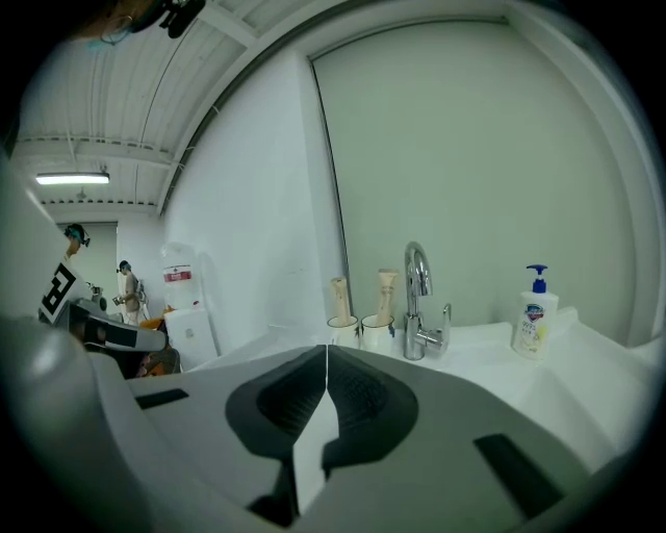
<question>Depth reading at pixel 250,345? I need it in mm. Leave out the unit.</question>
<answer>459</answer>
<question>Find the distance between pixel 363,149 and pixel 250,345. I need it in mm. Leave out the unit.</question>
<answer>842</answer>
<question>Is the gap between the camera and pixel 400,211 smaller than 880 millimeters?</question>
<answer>yes</answer>
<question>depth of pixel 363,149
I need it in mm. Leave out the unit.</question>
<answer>543</answer>
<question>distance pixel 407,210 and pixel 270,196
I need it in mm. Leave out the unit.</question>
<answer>518</answer>
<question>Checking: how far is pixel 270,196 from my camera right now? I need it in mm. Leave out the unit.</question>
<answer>573</answer>
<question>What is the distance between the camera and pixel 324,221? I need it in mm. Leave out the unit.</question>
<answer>534</answer>
